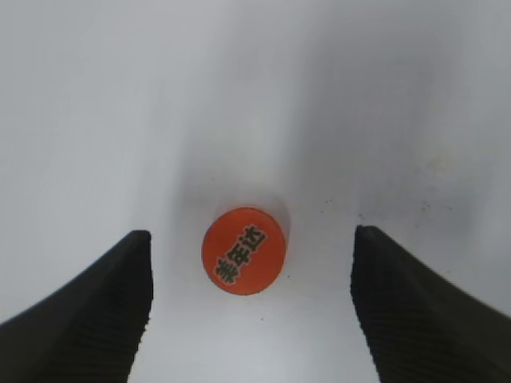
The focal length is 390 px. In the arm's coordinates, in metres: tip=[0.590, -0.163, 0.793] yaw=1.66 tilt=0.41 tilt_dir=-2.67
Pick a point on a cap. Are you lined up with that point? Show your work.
Cap: at (243, 250)
Going straight down, the gripper lands at: (260, 245)
Gap right in the image ≈ -0.006 m
Gap up in the image ≈ -0.002 m
Image right, in the arm's axes = (cos(yaw), sin(yaw)) = (cos(1.66), sin(1.66)) = (-0.089, 0.996)
Image up, in the arm's axes = (-sin(yaw), cos(yaw)) = (-0.996, -0.089)
Move = gap right · image right + gap up · image up = -0.006 · (-0.089, 0.996) + (-0.002) · (-0.996, -0.089) = (0.003, -0.006) m
New position = tip + move = (0.590, -0.163) + (0.003, -0.006) = (0.593, -0.169) m
Length of the move = √(0.003² + (-0.006)²) = 0.007 m
Lined up (within 0.02 m)? 0.007 < 0.02, so yes
